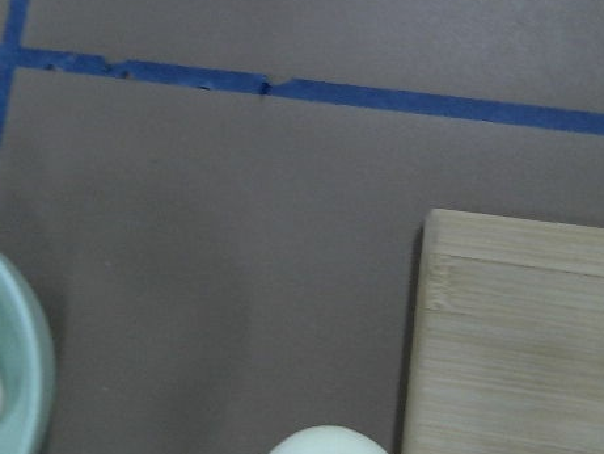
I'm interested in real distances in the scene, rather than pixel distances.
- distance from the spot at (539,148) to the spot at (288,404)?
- 157 millimetres.
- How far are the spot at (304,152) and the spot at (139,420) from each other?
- 139 millimetres.
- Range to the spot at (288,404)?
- 263 millimetres.
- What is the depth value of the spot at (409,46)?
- 280 millimetres.
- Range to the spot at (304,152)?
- 276 millimetres.
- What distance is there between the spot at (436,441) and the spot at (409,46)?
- 172 millimetres.
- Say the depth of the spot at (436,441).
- 245 millimetres.
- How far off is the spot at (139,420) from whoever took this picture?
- 265 millimetres.
